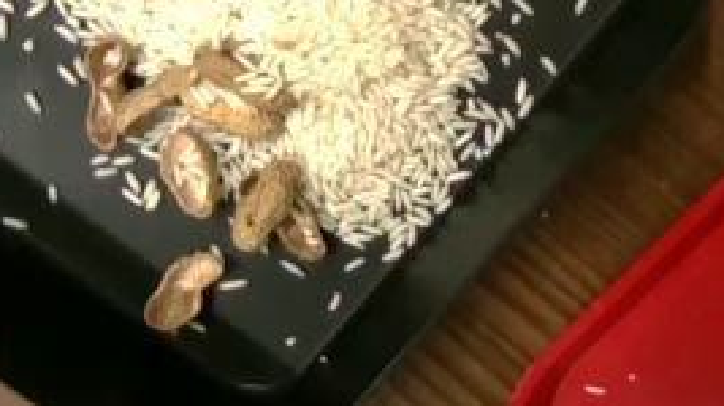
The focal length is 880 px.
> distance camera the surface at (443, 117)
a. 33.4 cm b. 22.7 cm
b
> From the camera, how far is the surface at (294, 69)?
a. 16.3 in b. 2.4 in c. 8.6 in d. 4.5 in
c
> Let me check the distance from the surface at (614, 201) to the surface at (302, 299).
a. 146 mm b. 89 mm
b
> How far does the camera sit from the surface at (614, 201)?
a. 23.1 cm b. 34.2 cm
a
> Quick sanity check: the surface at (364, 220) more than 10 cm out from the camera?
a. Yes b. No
a
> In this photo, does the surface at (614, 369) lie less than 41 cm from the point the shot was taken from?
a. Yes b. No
a
